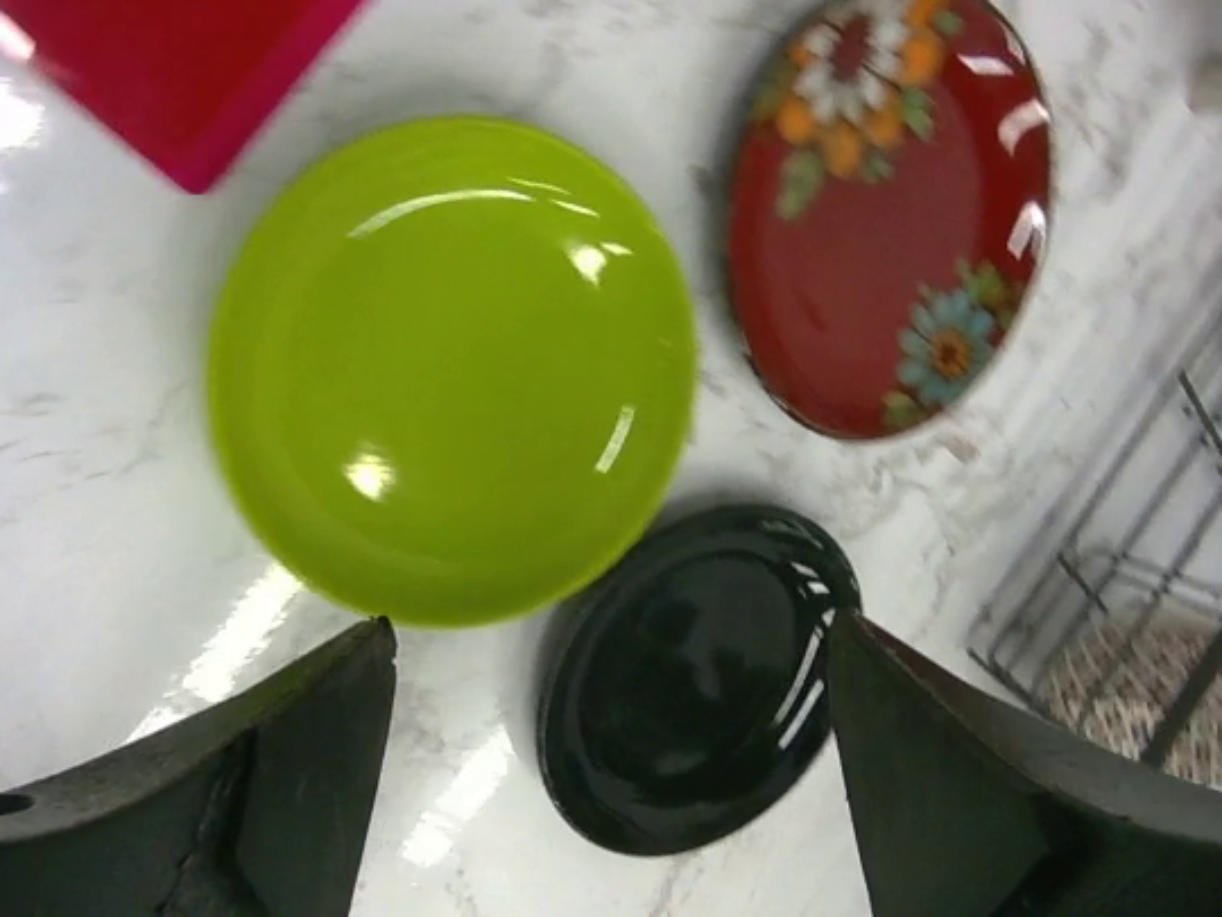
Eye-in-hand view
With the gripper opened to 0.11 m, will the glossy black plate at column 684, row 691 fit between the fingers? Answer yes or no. No
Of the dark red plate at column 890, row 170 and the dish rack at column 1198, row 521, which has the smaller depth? The dark red plate
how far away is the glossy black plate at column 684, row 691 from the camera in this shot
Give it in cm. 35.7 cm
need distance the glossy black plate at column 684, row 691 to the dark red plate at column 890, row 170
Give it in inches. 8.4 in
